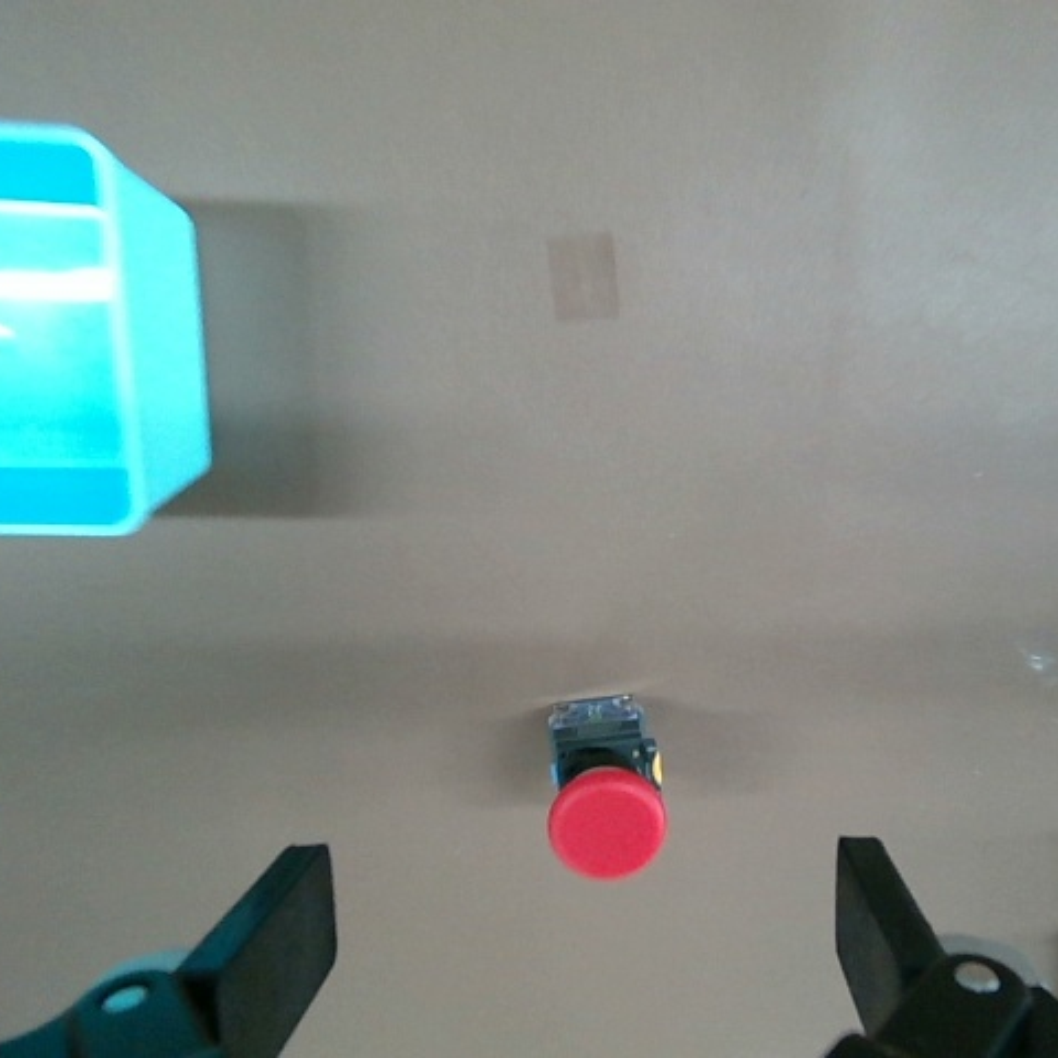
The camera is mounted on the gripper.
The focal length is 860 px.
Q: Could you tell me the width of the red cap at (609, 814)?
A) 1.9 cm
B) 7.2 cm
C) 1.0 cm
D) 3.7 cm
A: D)
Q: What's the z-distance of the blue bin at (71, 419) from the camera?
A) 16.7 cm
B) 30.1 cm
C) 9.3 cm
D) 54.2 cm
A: B)
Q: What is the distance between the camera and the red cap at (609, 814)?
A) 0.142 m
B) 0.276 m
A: B)
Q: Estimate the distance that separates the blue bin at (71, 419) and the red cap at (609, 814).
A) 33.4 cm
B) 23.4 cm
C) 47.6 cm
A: B)
